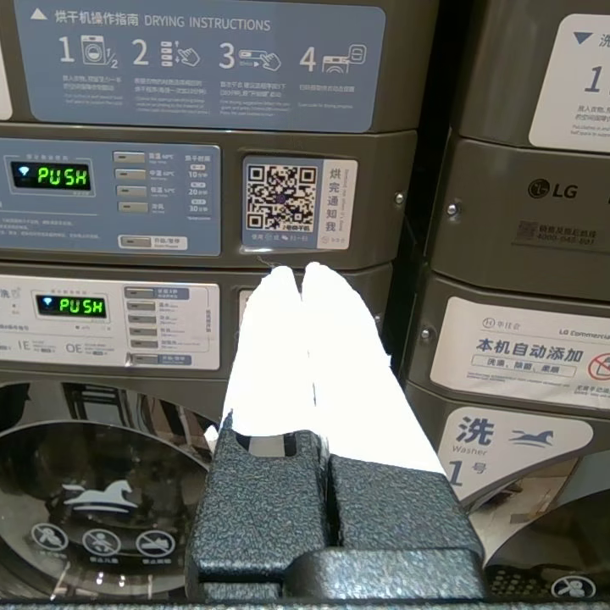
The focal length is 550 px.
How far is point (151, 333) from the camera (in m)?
0.564
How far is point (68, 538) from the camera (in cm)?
75.8
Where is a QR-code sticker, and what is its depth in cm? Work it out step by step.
Pixel: (295, 203)
Opposite edges: (242, 203), (352, 208)
Span in pixels = √((352 − 242)² + (208 − 203)²) = 110 px
Actual span ≈ 9.9 cm
Distance from the camera = focal length × actual span / span in pixels = 550 × 9.9 / 110 = 49.5 cm
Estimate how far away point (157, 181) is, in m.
0.481
